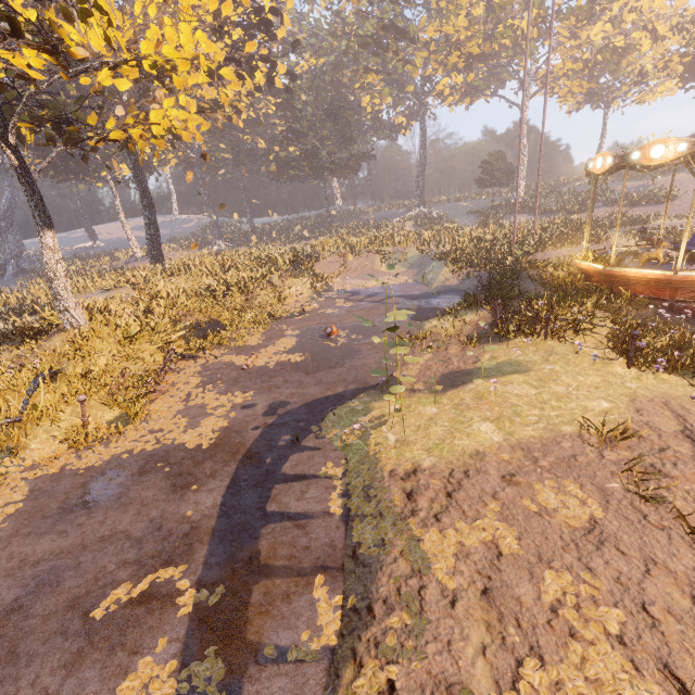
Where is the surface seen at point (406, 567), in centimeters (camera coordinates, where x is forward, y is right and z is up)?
(417, 71, -264)

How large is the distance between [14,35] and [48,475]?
8945 millimetres

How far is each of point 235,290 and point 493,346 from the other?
620 inches

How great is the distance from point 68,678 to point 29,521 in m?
3.39

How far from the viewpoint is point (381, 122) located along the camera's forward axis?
177ft

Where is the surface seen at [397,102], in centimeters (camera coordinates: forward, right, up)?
(5612, 816, 3955)

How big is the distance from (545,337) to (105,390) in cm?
1233

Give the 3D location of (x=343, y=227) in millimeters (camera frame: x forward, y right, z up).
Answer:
(47406, -519, 16370)

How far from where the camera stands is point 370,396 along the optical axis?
8.78m

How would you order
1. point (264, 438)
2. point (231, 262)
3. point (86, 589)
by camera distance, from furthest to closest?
point (231, 262), point (264, 438), point (86, 589)

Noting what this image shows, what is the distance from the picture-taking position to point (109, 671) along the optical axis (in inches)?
150

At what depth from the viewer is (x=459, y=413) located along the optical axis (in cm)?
727

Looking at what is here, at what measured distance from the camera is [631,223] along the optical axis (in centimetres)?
2558

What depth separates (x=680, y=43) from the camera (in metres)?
32.8

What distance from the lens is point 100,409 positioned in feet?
29.7

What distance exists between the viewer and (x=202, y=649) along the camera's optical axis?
393 cm

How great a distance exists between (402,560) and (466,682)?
4.28ft

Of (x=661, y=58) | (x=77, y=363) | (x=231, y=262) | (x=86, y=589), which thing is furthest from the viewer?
(x=661, y=58)

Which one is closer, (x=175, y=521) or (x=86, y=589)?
(x=86, y=589)

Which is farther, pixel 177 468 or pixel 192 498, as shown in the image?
pixel 177 468

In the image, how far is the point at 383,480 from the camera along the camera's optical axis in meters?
5.75

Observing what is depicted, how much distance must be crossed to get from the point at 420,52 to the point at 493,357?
4432 centimetres

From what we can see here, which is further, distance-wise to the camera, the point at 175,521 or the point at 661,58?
the point at 661,58
